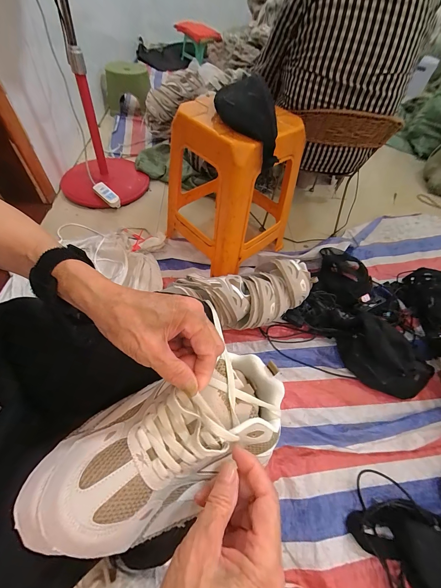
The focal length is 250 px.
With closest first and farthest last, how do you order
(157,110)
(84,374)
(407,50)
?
(84,374) < (407,50) < (157,110)

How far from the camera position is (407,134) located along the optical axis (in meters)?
1.771

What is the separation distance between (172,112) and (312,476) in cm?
153.0

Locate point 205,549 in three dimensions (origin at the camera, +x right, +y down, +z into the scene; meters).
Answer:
(-0.010, 0.170, 0.166)

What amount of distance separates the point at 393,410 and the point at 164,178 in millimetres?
1279

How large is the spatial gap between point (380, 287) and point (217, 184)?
0.752 metres

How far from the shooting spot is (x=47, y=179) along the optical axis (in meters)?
1.019

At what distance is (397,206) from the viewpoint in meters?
1.471

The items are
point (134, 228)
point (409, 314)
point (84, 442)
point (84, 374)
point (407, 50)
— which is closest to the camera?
point (84, 442)

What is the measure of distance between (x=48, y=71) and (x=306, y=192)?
122.5 centimetres

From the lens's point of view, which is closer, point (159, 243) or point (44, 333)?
point (44, 333)

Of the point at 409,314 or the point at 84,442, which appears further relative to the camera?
the point at 409,314

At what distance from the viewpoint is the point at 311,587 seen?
0.510 meters

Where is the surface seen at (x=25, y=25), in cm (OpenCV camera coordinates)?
(-66.3, -91.1, 84.9)

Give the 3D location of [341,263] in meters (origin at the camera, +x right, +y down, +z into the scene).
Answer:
(0.449, -0.114, 0.925)

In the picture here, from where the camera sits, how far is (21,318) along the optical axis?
12.91 inches

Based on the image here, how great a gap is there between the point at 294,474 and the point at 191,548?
0.550 metres

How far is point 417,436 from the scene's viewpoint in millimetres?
674

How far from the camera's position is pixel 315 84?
0.716m

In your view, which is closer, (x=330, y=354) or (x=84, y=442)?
(x=84, y=442)

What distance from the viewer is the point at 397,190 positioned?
58.35 inches

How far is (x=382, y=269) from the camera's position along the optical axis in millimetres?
1066

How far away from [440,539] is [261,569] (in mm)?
638
